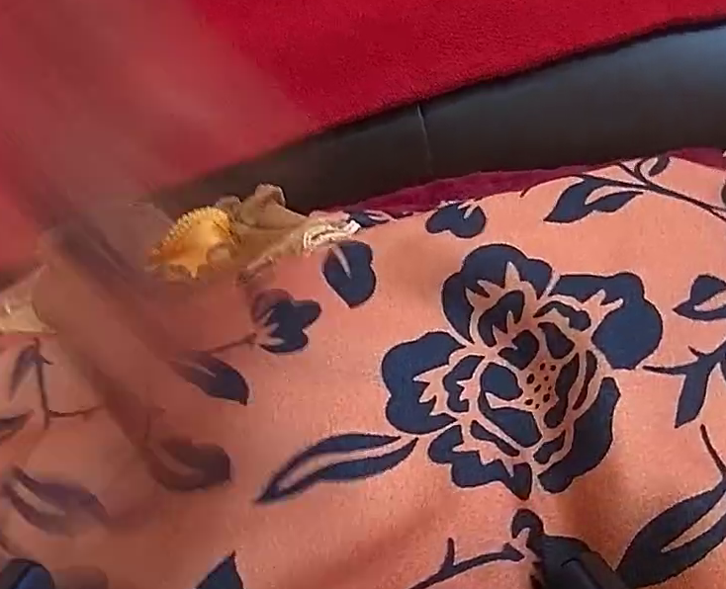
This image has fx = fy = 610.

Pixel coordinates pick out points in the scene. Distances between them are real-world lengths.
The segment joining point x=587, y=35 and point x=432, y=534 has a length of 361 mm.
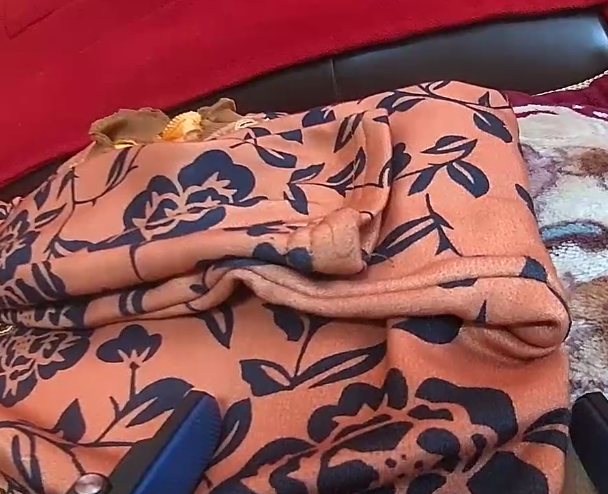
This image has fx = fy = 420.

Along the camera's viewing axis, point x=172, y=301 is 120 mm out.
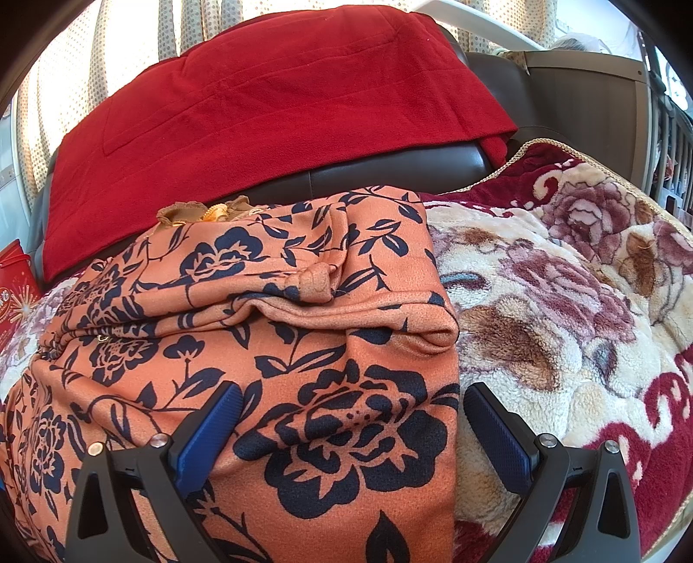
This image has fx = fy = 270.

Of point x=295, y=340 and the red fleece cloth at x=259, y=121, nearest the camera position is point x=295, y=340.
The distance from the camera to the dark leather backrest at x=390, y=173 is 393 mm.
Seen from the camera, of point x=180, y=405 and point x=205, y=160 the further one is point x=205, y=160.
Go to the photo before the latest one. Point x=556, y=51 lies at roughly 353 mm from the camera.
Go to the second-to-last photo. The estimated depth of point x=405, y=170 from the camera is 124 mm.
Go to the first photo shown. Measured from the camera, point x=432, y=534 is 109 mm away.
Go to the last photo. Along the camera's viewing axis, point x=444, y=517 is 67 mm out.
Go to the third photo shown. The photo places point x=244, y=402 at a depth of 103 mm.
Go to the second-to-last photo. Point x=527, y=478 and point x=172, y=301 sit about 103 mm from each other.
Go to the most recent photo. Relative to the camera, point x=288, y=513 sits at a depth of 67 mm.
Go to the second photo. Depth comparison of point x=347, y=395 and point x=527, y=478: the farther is point x=347, y=395.
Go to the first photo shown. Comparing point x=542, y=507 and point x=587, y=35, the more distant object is point x=587, y=35.
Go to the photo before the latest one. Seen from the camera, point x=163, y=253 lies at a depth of 118 mm.
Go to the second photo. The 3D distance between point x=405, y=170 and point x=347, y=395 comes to 69 mm.
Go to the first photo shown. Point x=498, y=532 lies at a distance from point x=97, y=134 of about 395 mm.
